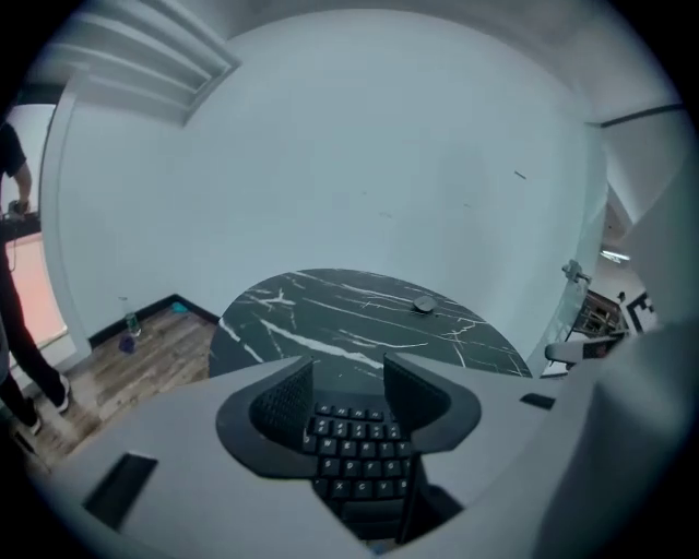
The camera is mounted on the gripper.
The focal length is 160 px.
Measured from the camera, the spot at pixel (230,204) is 83 centimeters away.
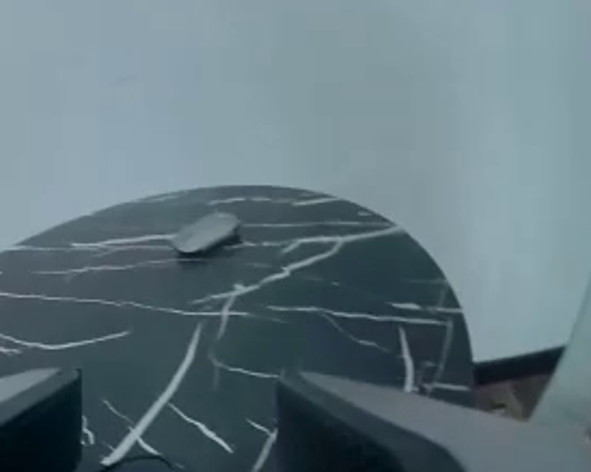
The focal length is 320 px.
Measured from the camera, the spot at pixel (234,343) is 29 centimeters away.
